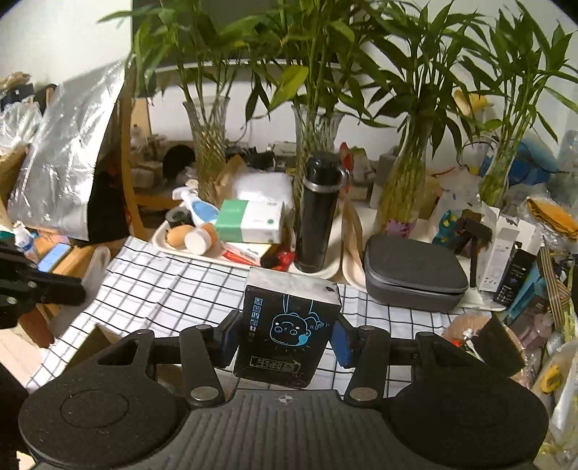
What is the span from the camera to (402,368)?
15.28 inches

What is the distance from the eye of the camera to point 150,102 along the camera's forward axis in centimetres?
108.4

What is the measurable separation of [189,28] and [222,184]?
38.3 cm

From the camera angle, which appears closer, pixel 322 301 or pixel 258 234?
pixel 322 301

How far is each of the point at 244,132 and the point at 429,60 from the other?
85.2cm

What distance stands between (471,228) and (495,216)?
6.2 centimetres

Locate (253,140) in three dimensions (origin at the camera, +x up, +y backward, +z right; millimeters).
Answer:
(483, -1100, -141)

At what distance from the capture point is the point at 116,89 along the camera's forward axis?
537mm

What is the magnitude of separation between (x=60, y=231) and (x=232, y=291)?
1.839 feet

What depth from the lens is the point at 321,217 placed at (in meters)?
0.468

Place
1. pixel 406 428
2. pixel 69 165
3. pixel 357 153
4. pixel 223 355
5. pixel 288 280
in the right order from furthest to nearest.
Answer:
pixel 357 153
pixel 69 165
pixel 288 280
pixel 223 355
pixel 406 428

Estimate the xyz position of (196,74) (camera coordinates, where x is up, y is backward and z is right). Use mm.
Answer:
(375, -463, -190)

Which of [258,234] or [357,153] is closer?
[258,234]

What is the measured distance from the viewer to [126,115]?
2.074 ft

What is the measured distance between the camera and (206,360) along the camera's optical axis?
7.2cm

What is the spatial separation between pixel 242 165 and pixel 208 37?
360mm

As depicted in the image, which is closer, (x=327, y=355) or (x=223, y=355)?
(x=223, y=355)

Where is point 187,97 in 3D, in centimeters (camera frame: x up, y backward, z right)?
(34.3, -50.5, -22.0)

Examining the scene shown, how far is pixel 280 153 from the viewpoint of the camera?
3.078 feet

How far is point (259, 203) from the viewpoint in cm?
56.5

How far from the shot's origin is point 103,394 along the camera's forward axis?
0.046m

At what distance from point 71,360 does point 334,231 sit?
585mm

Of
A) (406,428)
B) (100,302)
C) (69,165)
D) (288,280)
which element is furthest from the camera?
(69,165)
